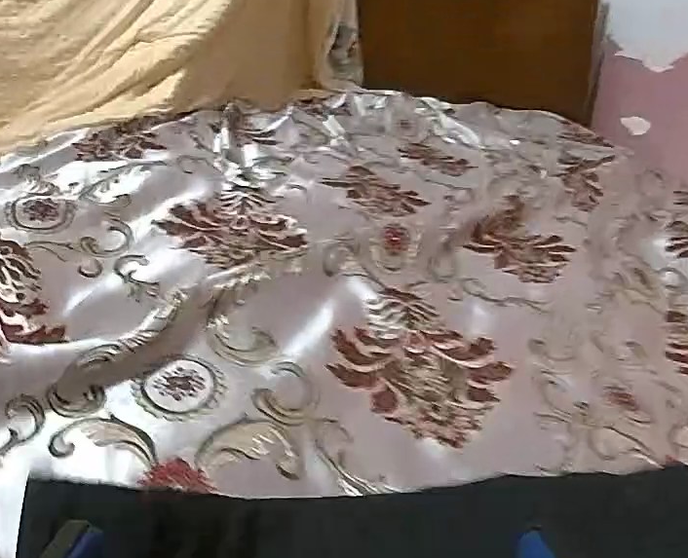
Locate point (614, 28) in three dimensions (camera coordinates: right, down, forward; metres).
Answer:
(0.796, -0.766, 1.553)

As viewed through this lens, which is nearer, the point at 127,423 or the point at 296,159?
the point at 127,423

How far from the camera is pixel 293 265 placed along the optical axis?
1.733 feet

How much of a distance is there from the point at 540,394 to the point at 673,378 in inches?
7.43

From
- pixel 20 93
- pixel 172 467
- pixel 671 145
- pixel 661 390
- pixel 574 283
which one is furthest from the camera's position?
pixel 671 145

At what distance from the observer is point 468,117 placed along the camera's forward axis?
4.535 feet

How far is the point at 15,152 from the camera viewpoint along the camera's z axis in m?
0.69

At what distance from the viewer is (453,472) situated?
1.272ft

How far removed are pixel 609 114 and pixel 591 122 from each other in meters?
0.07

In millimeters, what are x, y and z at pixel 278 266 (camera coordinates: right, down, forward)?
(-56, -11, 519)

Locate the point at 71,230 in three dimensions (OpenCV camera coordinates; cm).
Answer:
(-25.1, -5.1, 52.1)

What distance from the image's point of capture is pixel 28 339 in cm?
38.3

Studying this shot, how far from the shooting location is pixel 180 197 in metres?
0.64

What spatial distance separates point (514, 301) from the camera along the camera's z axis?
61.4cm

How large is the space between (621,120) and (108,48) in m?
1.33

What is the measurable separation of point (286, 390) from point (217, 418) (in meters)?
0.06

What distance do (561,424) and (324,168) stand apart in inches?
22.47

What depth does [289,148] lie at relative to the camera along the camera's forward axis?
0.99m

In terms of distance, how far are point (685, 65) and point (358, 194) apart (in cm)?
106.0

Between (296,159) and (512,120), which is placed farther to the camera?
(512,120)

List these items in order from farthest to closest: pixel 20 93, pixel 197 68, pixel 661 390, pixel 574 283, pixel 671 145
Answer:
pixel 671 145
pixel 197 68
pixel 20 93
pixel 574 283
pixel 661 390

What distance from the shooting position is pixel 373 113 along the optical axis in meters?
1.26

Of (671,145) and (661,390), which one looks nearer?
(661,390)
